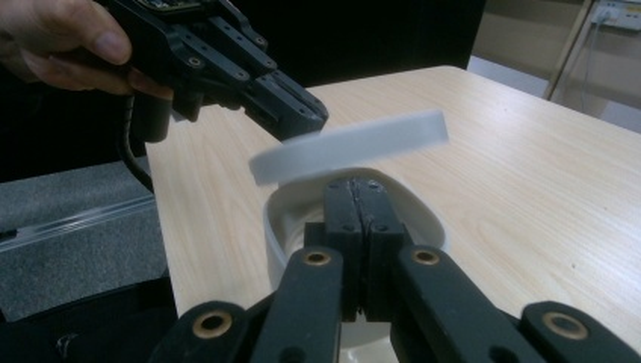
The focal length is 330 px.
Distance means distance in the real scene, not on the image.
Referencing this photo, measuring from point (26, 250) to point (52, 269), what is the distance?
173 millimetres

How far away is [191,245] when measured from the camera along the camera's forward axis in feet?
0.904

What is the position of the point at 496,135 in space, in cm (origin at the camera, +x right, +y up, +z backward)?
(23.9, 6.2, -44.2)

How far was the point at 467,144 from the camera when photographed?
0.421 meters

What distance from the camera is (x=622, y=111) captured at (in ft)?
4.727

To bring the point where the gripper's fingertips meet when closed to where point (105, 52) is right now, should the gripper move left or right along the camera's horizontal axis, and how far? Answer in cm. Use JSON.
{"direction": "left", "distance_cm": 11.7}

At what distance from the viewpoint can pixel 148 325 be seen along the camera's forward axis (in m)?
0.277

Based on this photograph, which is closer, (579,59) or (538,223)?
(538,223)

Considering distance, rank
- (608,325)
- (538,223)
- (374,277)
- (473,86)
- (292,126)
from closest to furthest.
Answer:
(374,277) < (292,126) < (608,325) < (538,223) < (473,86)

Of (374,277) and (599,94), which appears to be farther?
(599,94)

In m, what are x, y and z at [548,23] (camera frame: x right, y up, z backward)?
(1.114, 0.770, -1.590)

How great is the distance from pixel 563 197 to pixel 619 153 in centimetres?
15.3

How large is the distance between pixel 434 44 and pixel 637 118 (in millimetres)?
923

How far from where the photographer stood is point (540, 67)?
5.515 feet

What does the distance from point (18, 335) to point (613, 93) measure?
6.609ft

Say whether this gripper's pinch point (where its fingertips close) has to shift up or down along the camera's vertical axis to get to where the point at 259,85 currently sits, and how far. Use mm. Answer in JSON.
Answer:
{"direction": "up", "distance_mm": 57}

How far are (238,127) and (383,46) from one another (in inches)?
43.82

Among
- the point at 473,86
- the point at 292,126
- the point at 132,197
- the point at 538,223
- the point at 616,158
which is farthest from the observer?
the point at 132,197

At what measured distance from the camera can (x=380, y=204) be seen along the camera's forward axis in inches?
3.53

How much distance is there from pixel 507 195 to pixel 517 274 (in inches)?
4.19

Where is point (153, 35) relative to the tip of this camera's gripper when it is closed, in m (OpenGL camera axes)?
(-0.093, 0.081, -0.054)

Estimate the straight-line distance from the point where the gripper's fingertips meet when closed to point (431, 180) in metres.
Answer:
0.267

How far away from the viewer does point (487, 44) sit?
74.23 inches

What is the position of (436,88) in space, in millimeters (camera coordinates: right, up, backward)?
(206, 164, -579)

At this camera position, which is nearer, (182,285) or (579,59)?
(182,285)

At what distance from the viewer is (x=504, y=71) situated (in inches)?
72.51

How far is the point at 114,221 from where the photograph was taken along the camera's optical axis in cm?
129.5
